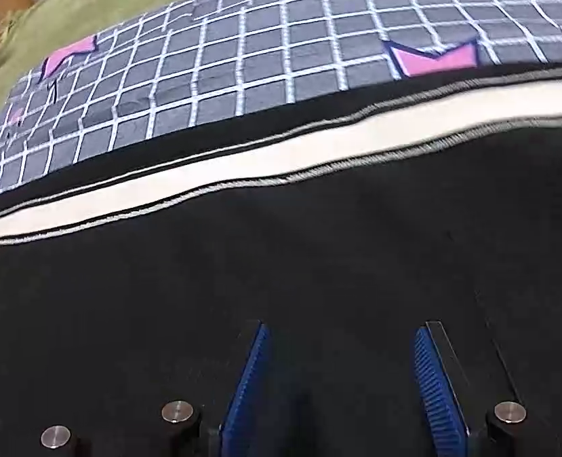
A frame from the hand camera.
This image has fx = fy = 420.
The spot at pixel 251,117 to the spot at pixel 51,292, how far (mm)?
185 mm
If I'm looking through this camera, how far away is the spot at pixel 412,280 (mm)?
192 mm
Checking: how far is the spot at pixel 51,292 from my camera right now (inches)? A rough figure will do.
10 in
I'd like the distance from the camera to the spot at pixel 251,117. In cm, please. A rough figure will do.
29 cm
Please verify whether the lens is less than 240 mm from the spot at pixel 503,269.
Yep
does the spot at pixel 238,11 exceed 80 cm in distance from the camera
Nope
